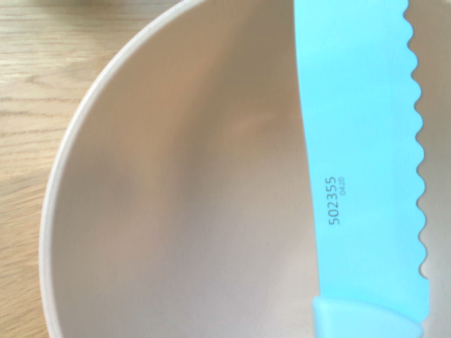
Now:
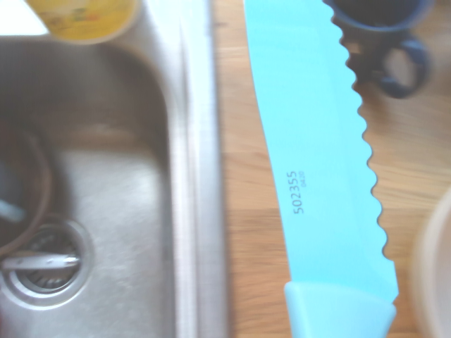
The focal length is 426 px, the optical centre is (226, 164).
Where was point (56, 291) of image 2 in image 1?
out of view
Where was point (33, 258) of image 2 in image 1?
out of view
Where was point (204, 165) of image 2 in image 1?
out of view
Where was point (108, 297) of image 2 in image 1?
out of view
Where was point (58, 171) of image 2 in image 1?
out of view
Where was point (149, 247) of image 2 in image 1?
out of view
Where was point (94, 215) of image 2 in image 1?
out of view
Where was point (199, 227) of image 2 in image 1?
out of view
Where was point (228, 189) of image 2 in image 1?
out of view
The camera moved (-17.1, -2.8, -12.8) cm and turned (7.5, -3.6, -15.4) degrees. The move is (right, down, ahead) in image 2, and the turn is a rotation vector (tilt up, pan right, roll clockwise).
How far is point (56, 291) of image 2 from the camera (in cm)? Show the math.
Same point in image 1: out of view, so can't triangulate
Depth by eye ≈ 55.2 cm
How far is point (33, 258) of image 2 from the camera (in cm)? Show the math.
Same point in image 1: out of view, so can't triangulate
Depth by eye ≈ 56.2 cm
